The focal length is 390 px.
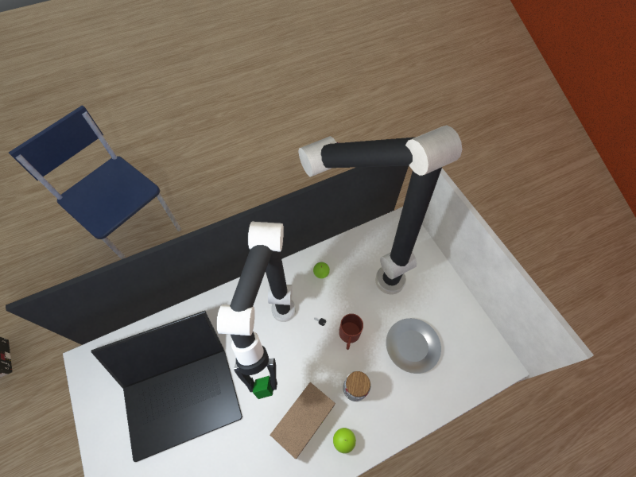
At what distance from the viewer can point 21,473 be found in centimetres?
197.4

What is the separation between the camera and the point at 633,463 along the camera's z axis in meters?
2.020

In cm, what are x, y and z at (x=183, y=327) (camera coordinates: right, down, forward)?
(-43.8, 28.8, 126.4)

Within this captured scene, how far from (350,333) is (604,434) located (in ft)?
5.584

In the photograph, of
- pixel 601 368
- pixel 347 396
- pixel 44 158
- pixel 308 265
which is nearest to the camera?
pixel 347 396

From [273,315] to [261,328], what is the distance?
67 mm

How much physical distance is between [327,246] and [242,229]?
37.5 cm

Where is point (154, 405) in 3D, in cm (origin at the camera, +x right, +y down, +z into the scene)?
(-55.0, 56.1, 130.9)

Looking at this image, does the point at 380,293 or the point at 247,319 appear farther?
the point at 380,293

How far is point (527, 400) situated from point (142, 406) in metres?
1.979

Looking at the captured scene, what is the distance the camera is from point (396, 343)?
1422 mm

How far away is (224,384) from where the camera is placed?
1344 millimetres

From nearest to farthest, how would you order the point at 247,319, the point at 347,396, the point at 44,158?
the point at 247,319 < the point at 347,396 < the point at 44,158

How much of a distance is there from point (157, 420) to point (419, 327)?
96.4 cm

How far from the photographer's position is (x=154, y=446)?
4.107 feet

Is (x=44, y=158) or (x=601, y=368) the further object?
(x=601, y=368)

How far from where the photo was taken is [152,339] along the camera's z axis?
1249 millimetres

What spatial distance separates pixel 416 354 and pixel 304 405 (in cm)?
44.4

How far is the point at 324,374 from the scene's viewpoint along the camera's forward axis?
4.509 ft

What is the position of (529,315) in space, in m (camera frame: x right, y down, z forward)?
(0.681, 0.248, 1.254)

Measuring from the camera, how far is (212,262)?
1.537 m

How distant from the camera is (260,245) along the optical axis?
0.917m
